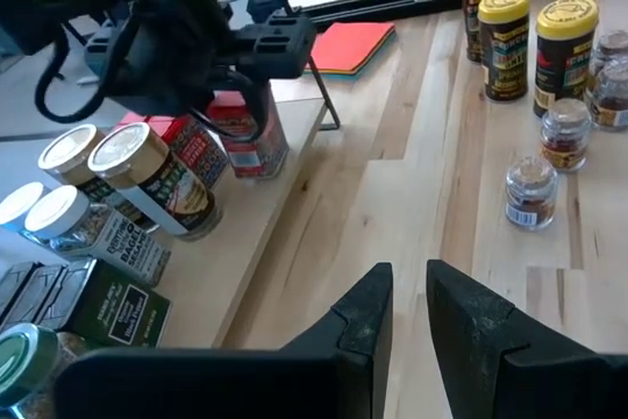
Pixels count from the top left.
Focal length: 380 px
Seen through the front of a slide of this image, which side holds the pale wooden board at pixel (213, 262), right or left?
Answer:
Left.
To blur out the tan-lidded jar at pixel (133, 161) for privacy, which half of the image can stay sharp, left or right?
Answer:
Right.
